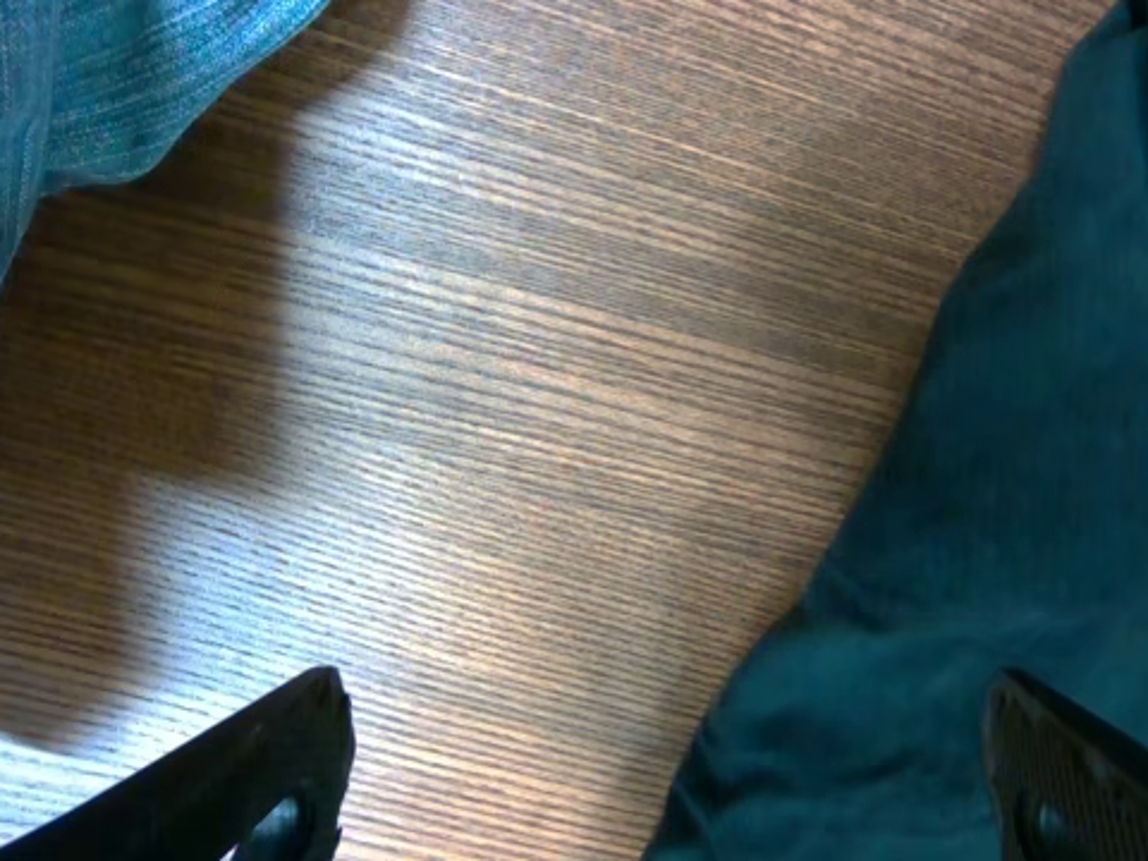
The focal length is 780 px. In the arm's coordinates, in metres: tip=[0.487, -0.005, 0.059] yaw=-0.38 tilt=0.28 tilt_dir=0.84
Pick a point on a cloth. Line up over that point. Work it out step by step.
Cloth: pixel (1137, 527)
Going straight down, the gripper lands at: (635, 530)
Error right in the picture: about 0.106 m
Error up in the picture: about 0.001 m
Picture right, in the arm's axes = (cos(yaw), sin(yaw)) = (cos(-0.38), sin(-0.38)) = (0.929, -0.371)
Picture up, in the arm's axes = (-sin(yaw), cos(yaw)) = (0.371, 0.929)
Move = error right * picture right + error up * picture up = 0.106 * (0.929, -0.371) + 0.001 * (0.371, 0.929) = (0.099, -0.038) m
Goal = tip + move = (0.487, -0.005) + (0.099, -0.038) = (0.586, -0.043) m
Length of the move = sqrt(0.099^2 + (-0.038)^2) = 0.106 m
Lined up before moving (within 0.02 m)? 0.106 >= 0.02, so no
